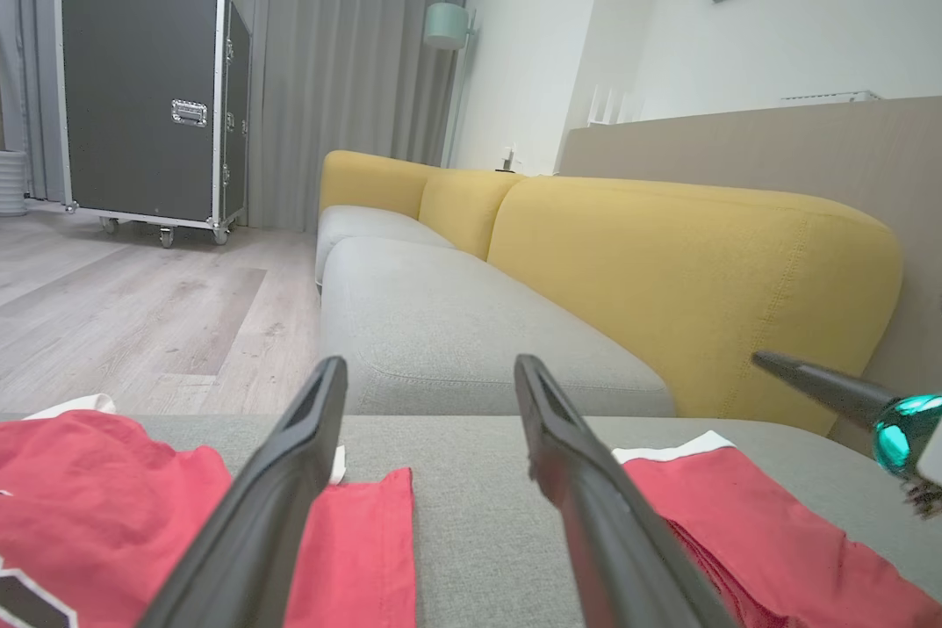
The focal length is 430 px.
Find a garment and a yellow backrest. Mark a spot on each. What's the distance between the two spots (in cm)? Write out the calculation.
Garment: pixel (803, 582), depth ≈ 22.7 cm
Yellow backrest: pixel (714, 273), depth ≈ 72.6 cm
Difference in the image plane ≈ 37.1 cm
Depth difference = 72.6 − 22.7 = 49.9 cm
Total distance = √(difference in the image plane² + depth difference²) = √(37.1² + 49.9²) = 62.2 cm
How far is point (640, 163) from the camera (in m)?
1.36
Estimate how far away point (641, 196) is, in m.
0.95
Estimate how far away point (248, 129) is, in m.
3.01
